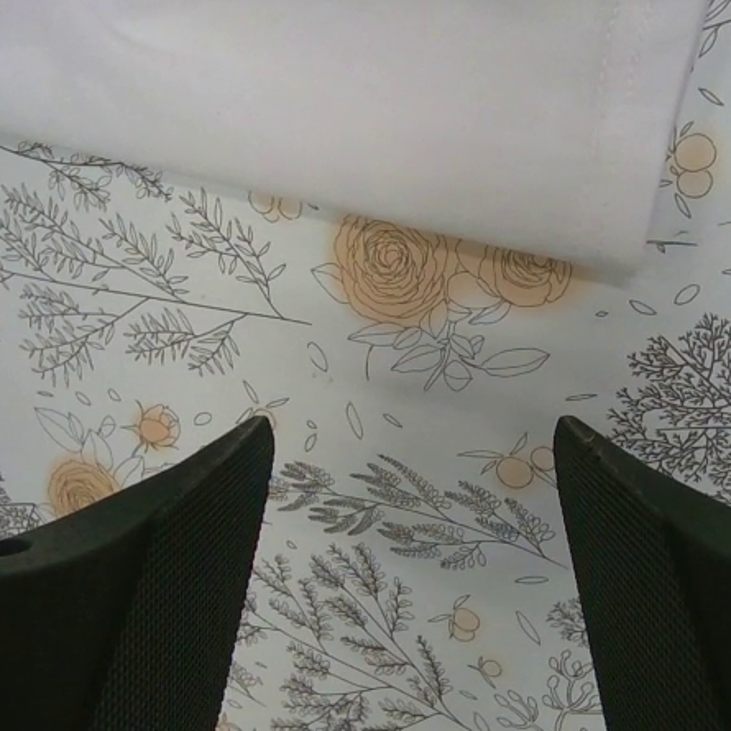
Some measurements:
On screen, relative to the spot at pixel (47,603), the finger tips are higher.
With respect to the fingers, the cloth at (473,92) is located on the right.
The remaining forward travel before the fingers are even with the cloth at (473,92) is 89 mm.
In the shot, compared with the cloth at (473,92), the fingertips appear lower.
